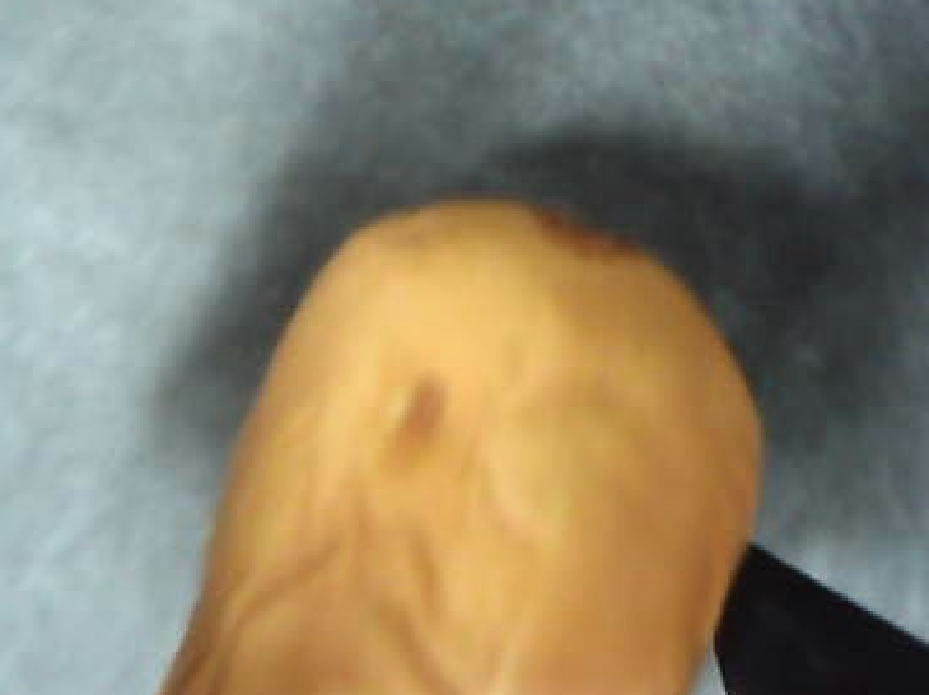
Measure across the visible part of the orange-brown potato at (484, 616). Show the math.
Actual size ≈ 4.4 cm
Opposite edges: (217, 530), (690, 683)
Apparent size = √((690 − 217)² + (683 − 530)²) = 497 px
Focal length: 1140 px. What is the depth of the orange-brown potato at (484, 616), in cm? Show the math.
Distance from the camera = focal length × actual size ÷ apparent size = 1140 × 4.4 ÷ 497 = 10.1 cm
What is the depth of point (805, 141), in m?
0.12
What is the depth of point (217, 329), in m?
0.15
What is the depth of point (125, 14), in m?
0.14
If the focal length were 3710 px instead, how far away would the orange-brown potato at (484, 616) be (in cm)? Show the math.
Distance from the camera = focal length × actual size ÷ apparent size = 3710 × 4.4 ÷ 497 = 32.8 cm
